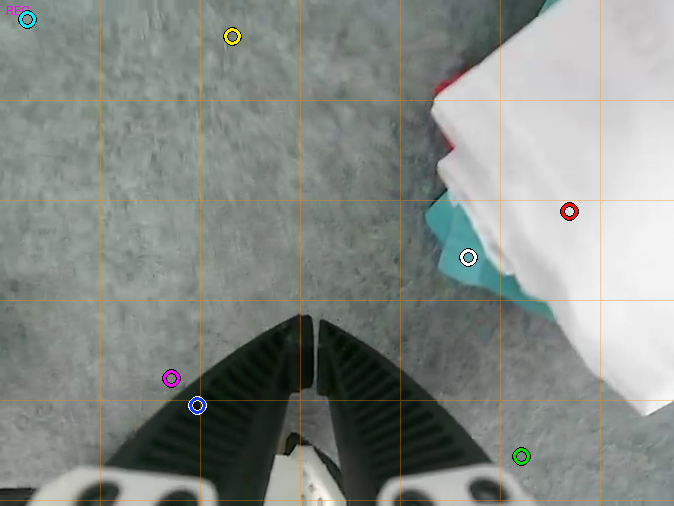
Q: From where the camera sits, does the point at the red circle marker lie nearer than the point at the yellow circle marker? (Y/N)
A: Y
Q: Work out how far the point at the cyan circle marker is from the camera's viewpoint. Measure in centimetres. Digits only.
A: 19.7
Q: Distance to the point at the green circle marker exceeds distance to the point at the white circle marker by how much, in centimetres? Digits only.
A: 7.9
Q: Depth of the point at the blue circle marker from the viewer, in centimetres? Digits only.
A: 9.4
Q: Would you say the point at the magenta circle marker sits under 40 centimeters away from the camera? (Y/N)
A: Y
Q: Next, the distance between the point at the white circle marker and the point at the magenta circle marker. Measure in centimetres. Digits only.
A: 17.1
